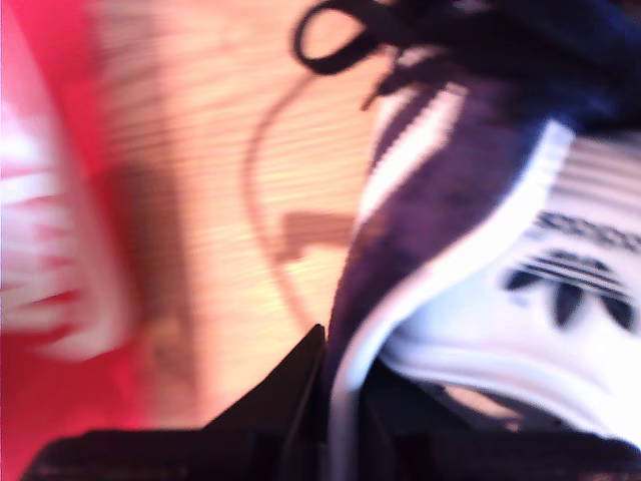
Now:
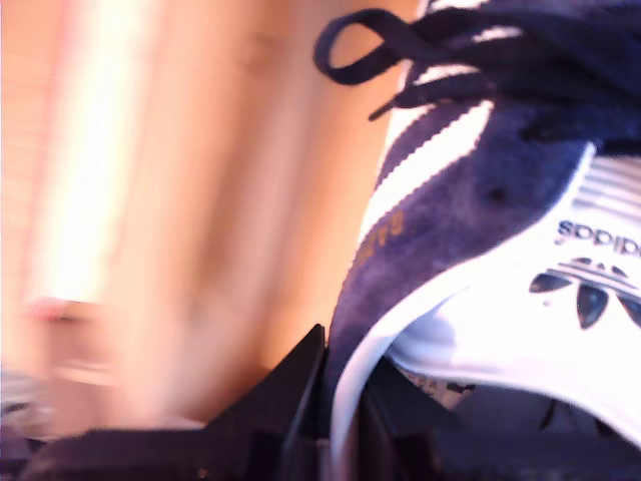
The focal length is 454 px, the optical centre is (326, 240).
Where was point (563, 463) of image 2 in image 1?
on the gripper
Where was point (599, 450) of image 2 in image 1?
on the gripper
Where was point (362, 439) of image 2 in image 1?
on the gripper
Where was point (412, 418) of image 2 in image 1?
on the gripper
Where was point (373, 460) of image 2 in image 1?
on the gripper
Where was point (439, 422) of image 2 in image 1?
on the gripper
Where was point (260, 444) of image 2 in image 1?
on the gripper
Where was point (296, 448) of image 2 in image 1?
on the gripper
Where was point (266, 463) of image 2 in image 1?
on the gripper
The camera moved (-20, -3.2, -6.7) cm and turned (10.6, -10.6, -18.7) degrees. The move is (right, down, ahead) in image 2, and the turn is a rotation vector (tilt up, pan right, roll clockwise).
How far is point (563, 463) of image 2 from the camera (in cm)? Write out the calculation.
Match in image 1: it moves with the camera, so can't triangulate
Depth: about 5.3 cm
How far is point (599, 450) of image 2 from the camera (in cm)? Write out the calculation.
Match in image 1: it moves with the camera, so can't triangulate
Depth: about 5.4 cm
